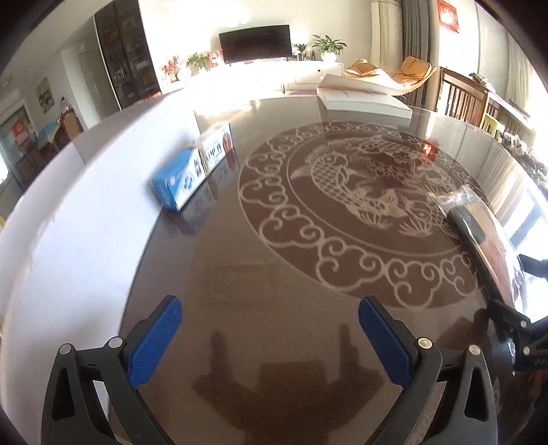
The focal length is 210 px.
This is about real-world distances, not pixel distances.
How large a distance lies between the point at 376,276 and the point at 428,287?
5.0 cm

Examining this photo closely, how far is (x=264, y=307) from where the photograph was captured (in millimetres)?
143

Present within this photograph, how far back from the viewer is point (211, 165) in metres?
0.249

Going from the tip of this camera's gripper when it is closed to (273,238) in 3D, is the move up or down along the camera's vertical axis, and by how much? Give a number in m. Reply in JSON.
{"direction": "up", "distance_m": 0.035}

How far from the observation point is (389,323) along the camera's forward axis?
0.078 metres

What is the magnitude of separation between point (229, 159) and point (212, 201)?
3.34 inches

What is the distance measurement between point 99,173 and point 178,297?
0.120 metres

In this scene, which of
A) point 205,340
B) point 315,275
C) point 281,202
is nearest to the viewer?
point 205,340

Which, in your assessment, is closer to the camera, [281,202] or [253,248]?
[253,248]

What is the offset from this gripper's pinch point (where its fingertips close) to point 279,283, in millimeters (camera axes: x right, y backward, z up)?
(8, -22, 2)

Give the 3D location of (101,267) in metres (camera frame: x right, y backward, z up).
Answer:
(-0.130, -0.126, -0.023)

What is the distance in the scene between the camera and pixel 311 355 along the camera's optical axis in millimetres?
119

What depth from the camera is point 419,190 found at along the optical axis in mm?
198

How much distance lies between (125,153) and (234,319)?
172 mm

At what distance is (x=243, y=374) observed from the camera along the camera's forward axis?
0.377 feet

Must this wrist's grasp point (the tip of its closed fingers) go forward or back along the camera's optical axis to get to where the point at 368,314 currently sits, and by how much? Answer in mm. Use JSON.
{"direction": "back", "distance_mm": 33}

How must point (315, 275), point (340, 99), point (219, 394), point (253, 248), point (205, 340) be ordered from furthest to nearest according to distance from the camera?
point (340, 99) → point (253, 248) → point (315, 275) → point (205, 340) → point (219, 394)

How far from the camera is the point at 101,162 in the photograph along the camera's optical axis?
121mm

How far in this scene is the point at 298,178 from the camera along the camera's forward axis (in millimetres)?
226

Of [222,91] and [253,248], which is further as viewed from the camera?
[222,91]

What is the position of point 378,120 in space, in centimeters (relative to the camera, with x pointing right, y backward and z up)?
(21.7, -32.7, 23.2)

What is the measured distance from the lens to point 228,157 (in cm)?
27.1

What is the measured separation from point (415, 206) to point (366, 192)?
59mm

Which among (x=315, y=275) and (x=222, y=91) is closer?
(x=315, y=275)

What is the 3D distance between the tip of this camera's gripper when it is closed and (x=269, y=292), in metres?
0.019

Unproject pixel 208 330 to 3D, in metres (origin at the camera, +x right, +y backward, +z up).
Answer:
(-0.042, -0.136, -0.065)

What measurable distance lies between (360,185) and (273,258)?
0.129 metres
